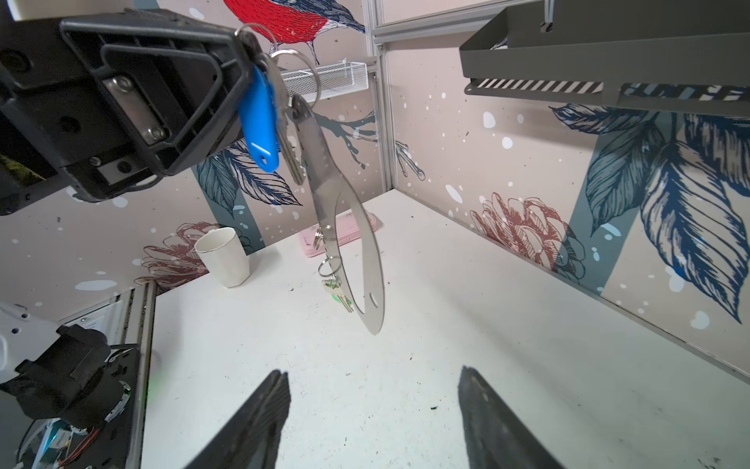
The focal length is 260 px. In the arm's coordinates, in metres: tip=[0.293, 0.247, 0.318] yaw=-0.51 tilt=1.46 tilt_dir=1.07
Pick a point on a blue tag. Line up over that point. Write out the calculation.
Blue tag: pixel (259, 121)
Spot straight below the gripper: below the picture
Error right in the picture ≈ -0.045 m
Error up in the picture ≈ 0.073 m
Picture right, in the arm's axes = (cos(yaw), sin(yaw)) = (cos(-0.51), sin(-0.51)) = (0.873, -0.488)
Picture up, in the arm's axes = (-sin(yaw), cos(yaw)) = (0.488, 0.873)
Move = error right * picture right + error up * picture up = -0.045 * (0.873, -0.488) + 0.073 * (0.488, 0.873) = (-0.004, 0.086) m
Target = tip + move = (0.293, 0.247) + (-0.004, 0.086) = (0.289, 0.333) m
Distance to move = sqrt((-0.004)^2 + 0.086^2) = 0.086 m
Lined up before moving (within 0.02 m)? 0.086 >= 0.02, so no
